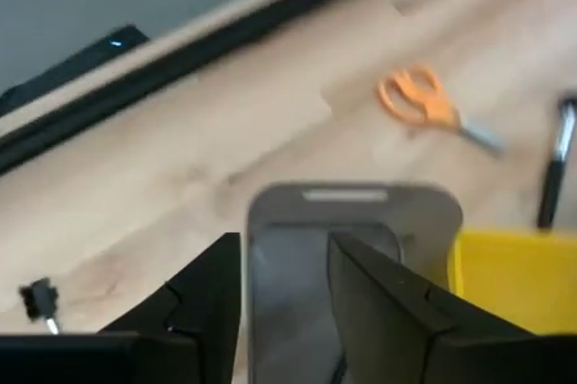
Relative to my fingers, the yellow tray @ [564, 284] is on my right.
To point right at the yellow tray @ [564, 284], the image-frame shift for the gripper is down.
